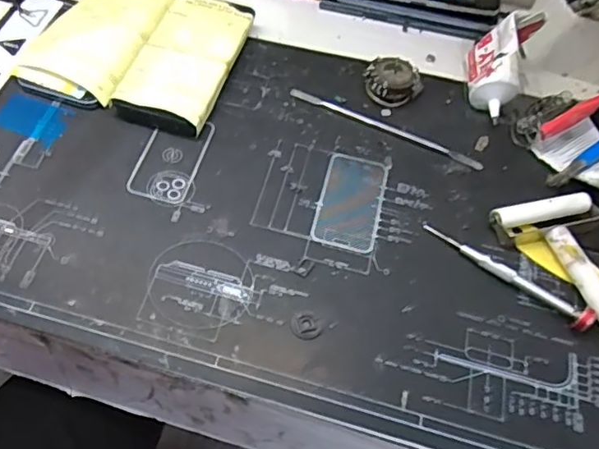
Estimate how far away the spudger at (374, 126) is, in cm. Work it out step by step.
Edges: (290, 91), (482, 168)
True size: about 17.5 cm
Size in pixels = sqrt((482 - 290)^2 + (168 - 91)^2) = 207 px
Focal length: about 550 px
Depth = focal length * true size / size in pixels = 550 * 17.5 / 207 = 46.5 cm
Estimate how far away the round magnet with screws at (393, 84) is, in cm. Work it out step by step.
Edges: (363, 84), (422, 84)
True size: about 5.1 cm
Size in pixels = 422 - 363 = 59 px
Depth = focal length * true size / size in pixels = 550 * 5.1 / 59 = 47.5 cm
